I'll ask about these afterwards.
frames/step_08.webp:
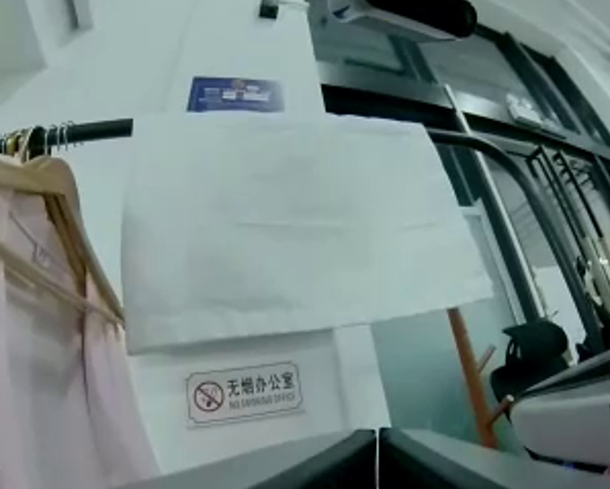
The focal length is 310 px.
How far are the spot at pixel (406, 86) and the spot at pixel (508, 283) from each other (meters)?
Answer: 1.23 m
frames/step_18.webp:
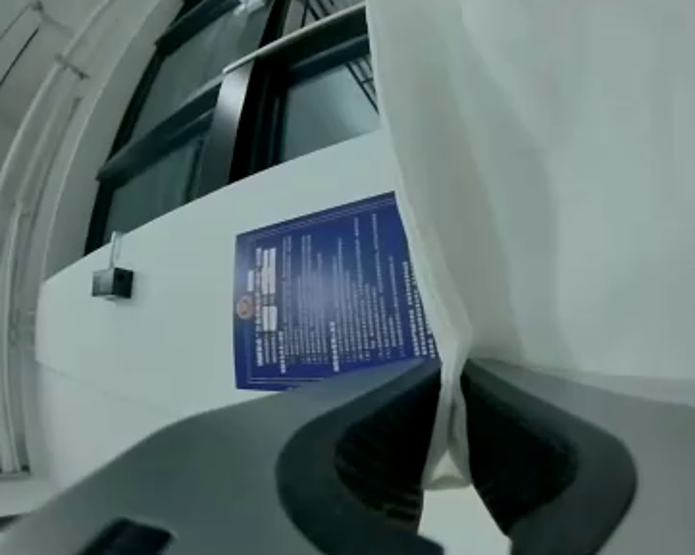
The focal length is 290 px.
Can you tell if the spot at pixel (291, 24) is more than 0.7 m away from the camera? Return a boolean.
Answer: true
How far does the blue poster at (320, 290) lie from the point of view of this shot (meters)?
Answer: 0.50 m
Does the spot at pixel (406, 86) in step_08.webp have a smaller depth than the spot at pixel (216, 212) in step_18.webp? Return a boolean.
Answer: false
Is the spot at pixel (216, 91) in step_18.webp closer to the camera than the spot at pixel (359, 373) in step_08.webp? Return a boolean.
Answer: false
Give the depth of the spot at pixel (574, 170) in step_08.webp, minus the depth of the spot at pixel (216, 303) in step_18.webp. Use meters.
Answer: 1.22 m
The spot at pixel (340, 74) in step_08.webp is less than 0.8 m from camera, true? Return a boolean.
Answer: false
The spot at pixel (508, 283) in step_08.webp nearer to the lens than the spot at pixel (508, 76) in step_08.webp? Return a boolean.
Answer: true
